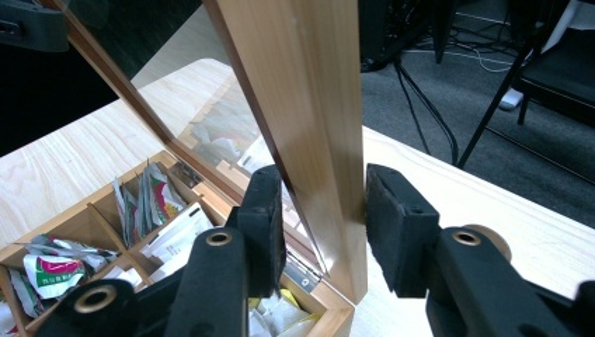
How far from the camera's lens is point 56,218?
25.2 cm

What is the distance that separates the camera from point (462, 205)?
32.3 centimetres

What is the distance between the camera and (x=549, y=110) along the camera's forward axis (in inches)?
53.92

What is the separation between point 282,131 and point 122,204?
0.221m

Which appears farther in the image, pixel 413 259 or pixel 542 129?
pixel 542 129

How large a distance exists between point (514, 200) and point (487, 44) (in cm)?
186.3

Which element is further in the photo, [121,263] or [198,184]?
[198,184]

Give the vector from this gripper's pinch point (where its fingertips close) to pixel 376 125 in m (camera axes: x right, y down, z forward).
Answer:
(0.350, -0.197, 1.260)

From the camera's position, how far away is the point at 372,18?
4.864 ft

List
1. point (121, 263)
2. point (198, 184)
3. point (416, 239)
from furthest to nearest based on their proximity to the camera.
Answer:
point (198, 184) → point (121, 263) → point (416, 239)

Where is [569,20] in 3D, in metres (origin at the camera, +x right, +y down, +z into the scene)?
(1.192, -0.647, 1.331)

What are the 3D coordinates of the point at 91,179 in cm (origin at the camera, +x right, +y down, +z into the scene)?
(-26.0, 1.4, 38.4)

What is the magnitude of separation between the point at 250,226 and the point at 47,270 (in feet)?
0.801

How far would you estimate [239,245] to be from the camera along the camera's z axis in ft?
0.214

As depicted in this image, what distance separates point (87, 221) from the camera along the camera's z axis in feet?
0.858

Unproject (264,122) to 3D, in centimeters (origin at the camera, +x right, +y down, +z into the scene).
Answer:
(-0.9, -1.2, 8.1)

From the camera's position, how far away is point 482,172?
3.820 feet

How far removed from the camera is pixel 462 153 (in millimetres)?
1226

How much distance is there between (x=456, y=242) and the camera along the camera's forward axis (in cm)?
6.7

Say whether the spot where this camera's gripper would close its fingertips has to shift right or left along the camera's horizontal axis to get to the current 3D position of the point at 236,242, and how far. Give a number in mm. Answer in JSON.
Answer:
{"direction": "left", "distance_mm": 22}

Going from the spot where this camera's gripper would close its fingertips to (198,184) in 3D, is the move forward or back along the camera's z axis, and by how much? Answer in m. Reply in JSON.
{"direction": "forward", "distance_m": 0.154}

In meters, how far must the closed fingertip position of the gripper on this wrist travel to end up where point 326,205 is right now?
0.020

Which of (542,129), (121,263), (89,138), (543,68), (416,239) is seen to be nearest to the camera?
(416,239)

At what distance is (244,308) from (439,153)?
133.0 cm

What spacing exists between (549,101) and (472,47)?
1129mm

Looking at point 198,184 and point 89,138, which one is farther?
point 89,138

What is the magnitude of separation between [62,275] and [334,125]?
0.259m
